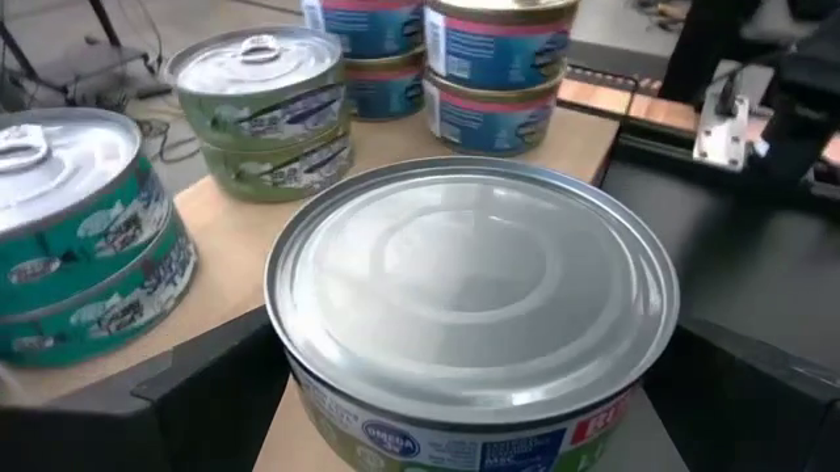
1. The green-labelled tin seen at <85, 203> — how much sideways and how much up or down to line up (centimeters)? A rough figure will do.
left: 12, up: 2
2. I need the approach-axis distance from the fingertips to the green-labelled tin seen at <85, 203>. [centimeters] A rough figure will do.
4
